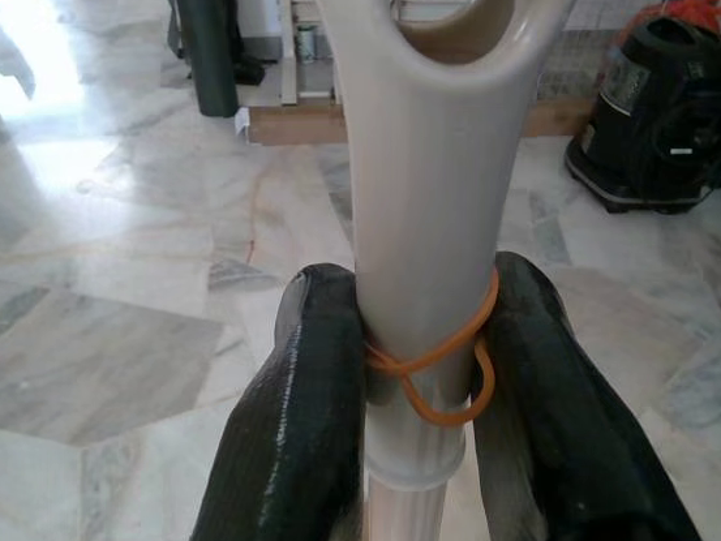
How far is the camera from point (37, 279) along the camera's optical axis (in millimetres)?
1112

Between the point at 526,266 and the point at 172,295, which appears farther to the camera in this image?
the point at 172,295

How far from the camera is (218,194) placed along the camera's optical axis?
4.303 feet

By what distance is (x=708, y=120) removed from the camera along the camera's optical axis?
43.78 inches

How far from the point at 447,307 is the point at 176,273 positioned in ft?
3.713

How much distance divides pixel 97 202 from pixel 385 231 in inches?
54.35

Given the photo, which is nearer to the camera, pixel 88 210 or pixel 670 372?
pixel 670 372

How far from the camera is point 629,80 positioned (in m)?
1.176

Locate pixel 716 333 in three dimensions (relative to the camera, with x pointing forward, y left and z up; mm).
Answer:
(1044, -713, -125)

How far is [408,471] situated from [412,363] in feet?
0.121

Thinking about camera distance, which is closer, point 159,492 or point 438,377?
point 438,377

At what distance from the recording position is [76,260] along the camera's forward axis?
45.37 inches

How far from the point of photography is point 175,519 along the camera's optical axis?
31.68 inches

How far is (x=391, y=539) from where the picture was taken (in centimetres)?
12.6

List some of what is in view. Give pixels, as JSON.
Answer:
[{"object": "orange rubber band", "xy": [437, 365]}]

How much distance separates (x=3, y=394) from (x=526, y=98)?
1.103 metres

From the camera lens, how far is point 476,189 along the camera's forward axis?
0.063 m

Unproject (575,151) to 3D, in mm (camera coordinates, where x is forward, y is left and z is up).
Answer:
(1346, -555, 307)
